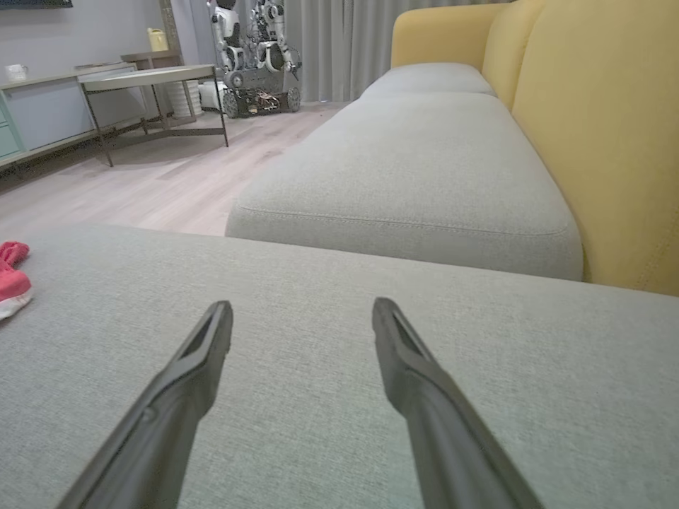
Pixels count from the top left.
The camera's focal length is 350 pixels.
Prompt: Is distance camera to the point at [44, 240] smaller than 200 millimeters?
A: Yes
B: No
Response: B

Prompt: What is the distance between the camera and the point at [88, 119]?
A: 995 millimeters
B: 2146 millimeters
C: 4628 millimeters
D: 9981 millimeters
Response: B

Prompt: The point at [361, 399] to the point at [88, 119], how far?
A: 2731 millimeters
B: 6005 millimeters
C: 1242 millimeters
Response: A

